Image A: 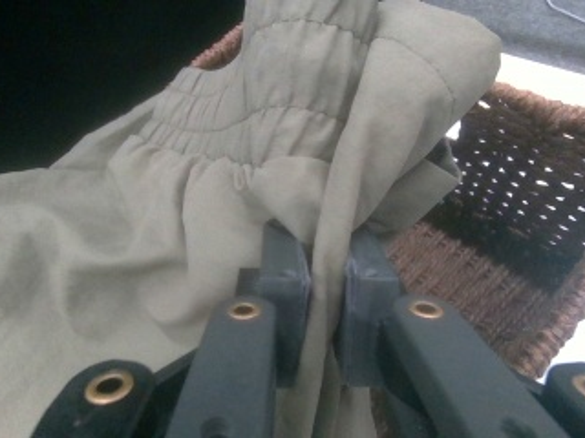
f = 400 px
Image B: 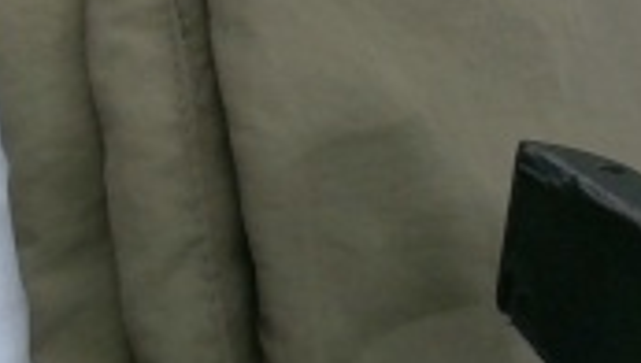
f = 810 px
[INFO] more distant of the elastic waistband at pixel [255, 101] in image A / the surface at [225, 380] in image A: the elastic waistband at pixel [255, 101] in image A
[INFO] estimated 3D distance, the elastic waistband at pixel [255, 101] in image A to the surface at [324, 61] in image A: 1.2 inches
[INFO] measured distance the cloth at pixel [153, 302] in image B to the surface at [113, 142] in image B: 0.8 inches
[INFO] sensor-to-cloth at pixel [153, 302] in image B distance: 3.7 inches
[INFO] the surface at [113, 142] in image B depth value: 3.9 inches
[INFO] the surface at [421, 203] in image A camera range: 5.5 inches
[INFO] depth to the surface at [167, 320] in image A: 6.4 inches
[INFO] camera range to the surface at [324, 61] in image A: 4.3 inches
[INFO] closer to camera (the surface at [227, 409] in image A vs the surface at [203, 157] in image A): the surface at [227, 409] in image A
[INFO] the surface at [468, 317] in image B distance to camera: 4.0 inches
